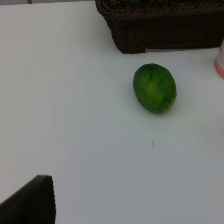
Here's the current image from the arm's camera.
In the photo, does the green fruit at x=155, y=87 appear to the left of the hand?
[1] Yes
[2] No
[2]
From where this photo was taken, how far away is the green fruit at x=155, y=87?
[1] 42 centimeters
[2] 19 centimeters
[1]
